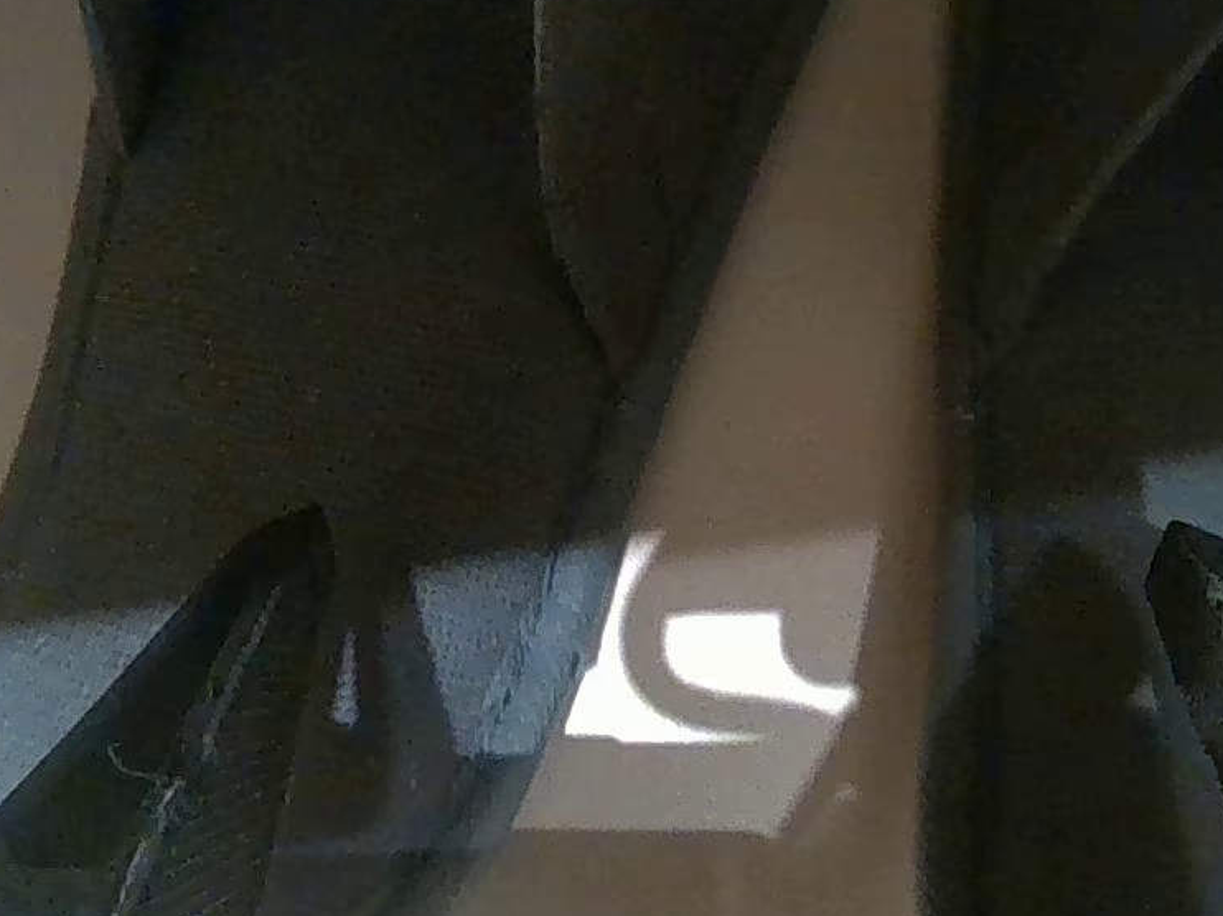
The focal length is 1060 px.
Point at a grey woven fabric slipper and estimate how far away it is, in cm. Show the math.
Location: (411, 208)
Edge pixels: (53, 334), (621, 538)
Apparent size = sqrt((621 - 53)^2 + (538 - 334)^2) = 604 px
Physical size: about 8.6 cm
Depth = focal length * physical size / apparent size = 1060 * 8.6 / 604 = 15.1 cm
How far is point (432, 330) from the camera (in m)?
0.15
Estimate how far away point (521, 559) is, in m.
0.15
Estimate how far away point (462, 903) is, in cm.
14.4
